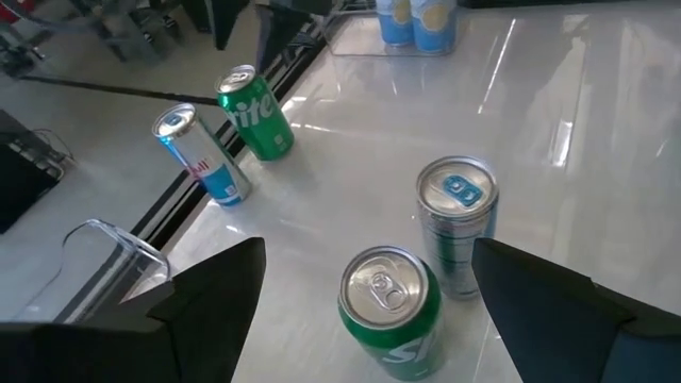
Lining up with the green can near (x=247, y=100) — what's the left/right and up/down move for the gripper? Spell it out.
five inches left / one inch up
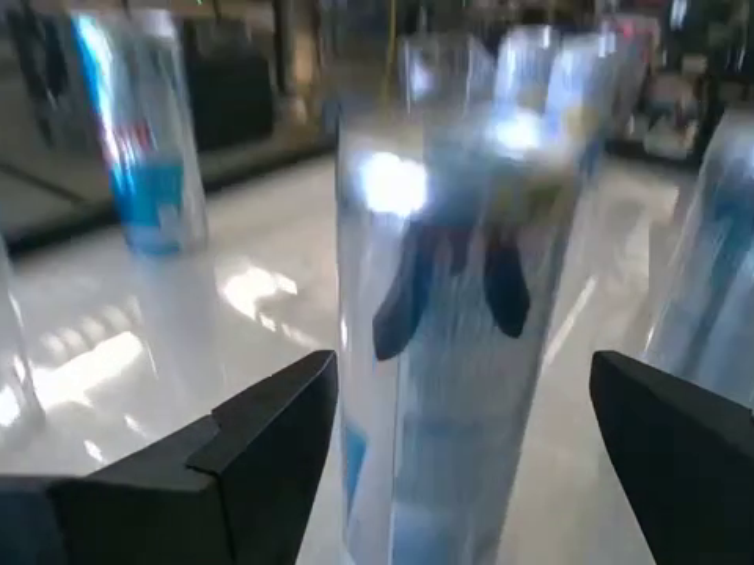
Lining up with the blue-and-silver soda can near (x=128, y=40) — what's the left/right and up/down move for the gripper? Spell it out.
seven inches left / three inches up
